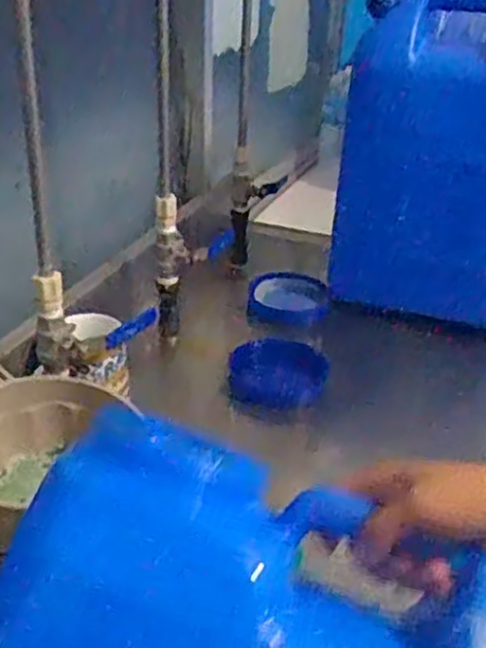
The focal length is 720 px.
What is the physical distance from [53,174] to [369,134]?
0.493 meters

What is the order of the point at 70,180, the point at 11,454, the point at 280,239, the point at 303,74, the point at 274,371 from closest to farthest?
the point at 11,454 → the point at 274,371 → the point at 70,180 → the point at 280,239 → the point at 303,74

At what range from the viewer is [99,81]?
88.5cm

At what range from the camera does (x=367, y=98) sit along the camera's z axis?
3.548ft

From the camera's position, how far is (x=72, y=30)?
82.6cm

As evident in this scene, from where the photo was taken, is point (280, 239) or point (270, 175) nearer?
point (280, 239)

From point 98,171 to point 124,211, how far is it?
0.236ft

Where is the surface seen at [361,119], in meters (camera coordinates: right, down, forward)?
(0.182, -0.312, 1.121)

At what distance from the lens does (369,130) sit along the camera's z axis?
1.136 metres

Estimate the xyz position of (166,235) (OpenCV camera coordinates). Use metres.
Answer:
(-0.093, -0.107, 0.881)

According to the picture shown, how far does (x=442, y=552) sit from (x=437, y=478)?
43mm

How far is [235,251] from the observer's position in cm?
116.7

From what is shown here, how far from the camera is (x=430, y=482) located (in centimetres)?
41.0

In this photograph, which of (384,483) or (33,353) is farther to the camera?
(33,353)

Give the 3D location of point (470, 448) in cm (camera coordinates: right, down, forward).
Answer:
(30.9, 16.9, 96.5)

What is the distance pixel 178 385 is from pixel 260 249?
0.424m

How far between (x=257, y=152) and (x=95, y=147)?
1.950 feet

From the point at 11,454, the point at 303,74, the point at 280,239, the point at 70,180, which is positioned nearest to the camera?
the point at 11,454

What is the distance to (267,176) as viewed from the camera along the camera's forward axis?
155.6cm

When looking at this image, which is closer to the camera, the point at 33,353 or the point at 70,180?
the point at 33,353

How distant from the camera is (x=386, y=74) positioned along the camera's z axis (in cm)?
103.2

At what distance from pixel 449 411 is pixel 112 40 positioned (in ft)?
2.058

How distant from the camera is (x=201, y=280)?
1035mm
